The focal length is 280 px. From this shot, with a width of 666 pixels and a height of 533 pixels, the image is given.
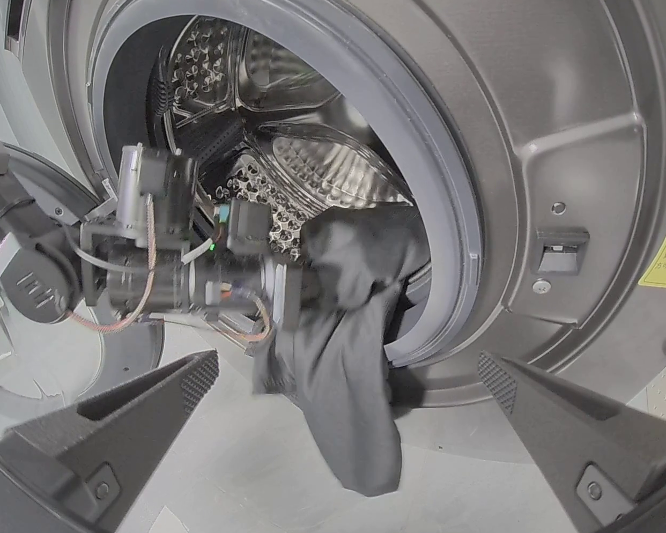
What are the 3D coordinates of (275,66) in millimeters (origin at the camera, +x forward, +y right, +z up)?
(387, -101, 330)

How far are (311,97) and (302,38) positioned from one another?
363mm

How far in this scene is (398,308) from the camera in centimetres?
24.9

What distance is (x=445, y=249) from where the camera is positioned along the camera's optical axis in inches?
4.63

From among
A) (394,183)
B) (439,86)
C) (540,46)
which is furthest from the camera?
(394,183)

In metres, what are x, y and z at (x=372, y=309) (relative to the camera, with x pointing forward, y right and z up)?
(0.235, 0.033, -0.036)

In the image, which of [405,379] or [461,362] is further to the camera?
[405,379]

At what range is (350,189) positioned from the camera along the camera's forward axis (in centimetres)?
50.6

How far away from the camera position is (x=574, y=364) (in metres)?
0.139

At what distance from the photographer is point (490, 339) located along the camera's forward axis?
16.0 cm

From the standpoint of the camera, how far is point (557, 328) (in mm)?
127

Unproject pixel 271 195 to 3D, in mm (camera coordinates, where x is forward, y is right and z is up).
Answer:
(532, -123, 138)

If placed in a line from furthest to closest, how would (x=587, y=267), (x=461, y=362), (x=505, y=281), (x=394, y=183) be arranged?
(x=394, y=183), (x=461, y=362), (x=505, y=281), (x=587, y=267)

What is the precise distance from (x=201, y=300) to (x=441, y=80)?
20.1 centimetres

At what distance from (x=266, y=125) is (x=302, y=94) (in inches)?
4.38

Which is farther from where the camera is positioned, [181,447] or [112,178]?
[181,447]

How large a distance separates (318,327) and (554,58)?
0.233m

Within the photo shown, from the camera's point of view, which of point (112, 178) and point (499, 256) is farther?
point (112, 178)

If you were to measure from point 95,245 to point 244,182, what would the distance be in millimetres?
378

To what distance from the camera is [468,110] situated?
2.98 inches

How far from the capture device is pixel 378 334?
0.736ft

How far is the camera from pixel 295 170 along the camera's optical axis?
527 millimetres

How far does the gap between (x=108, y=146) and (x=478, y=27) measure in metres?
0.275
